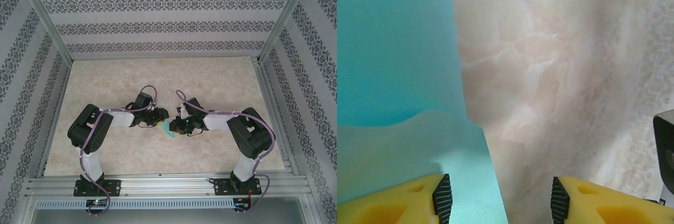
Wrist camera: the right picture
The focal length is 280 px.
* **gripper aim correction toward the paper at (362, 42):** left by 0.034 meters / up by 0.052 meters
